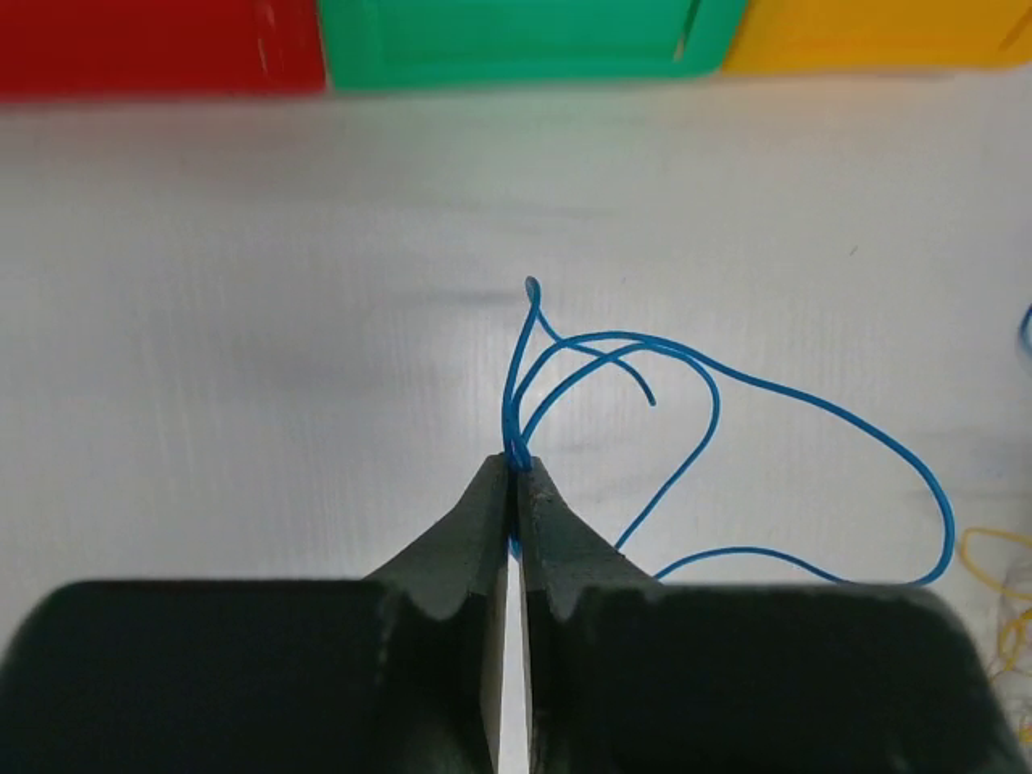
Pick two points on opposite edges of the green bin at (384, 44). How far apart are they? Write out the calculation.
Physical size ≈ 11.5 cm
Edge pixels: (324, 44), (729, 44)
Size in pixels = 729 − 324 = 405 px
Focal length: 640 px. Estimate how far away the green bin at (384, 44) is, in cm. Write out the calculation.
Depth = focal length × physical size / size in pixels = 640 × 11.5 / 405 = 18.2 cm
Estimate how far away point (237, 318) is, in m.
0.208
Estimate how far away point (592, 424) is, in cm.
23.7
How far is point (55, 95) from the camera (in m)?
0.169
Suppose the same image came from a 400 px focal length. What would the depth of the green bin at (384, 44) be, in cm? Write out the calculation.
Depth = focal length × physical size / size in pixels = 400 × 11.5 / 405 = 11.4 cm
